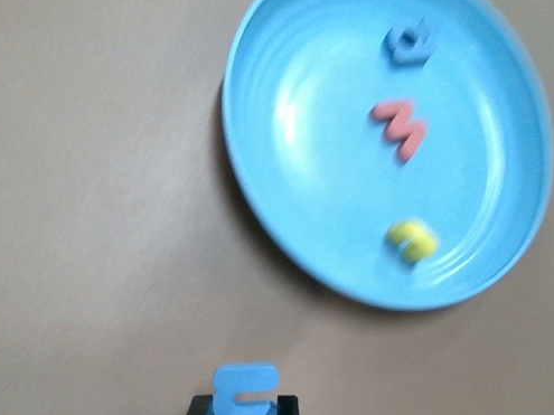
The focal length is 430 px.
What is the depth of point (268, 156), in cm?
22.6
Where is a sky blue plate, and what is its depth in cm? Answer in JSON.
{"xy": [304, 123], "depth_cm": 23.9}
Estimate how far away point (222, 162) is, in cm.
22.5
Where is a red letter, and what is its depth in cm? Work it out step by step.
Position in the image: (402, 128)
Edge pixels: (386, 102), (416, 148)
Size in the image = √((416 - 386)² + (148 - 102)²) = 55 px
Actual size ≈ 3.2 cm
Depth = focal length · actual size / size in the image = 430 · 3.2 / 55 = 25.0 cm
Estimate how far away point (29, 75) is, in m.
0.20
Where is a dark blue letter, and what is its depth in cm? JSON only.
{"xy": [406, 41], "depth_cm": 26.0}
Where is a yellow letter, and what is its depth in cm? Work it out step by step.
Position in the image: (413, 237)
Edge pixels: (399, 222), (428, 256)
Size in the image = √((428 - 399)² + (256 - 222)²) = 45 px
Actual size ≈ 2.4 cm
Depth = focal length · actual size / size in the image = 430 · 2.4 / 45 = 22.9 cm
